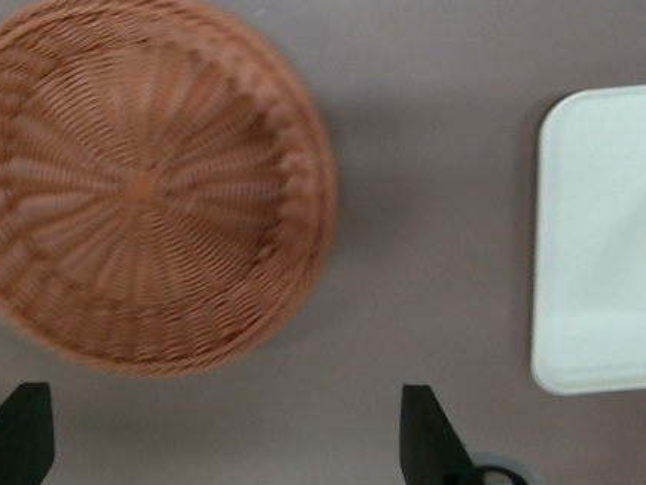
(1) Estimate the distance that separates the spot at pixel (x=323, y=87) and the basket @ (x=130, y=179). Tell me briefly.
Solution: Just about 16.8 cm.
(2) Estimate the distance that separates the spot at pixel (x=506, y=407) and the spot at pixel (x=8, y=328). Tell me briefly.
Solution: Just about 45.5 cm.
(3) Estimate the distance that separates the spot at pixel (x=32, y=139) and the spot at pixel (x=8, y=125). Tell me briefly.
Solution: Just about 2.0 cm.
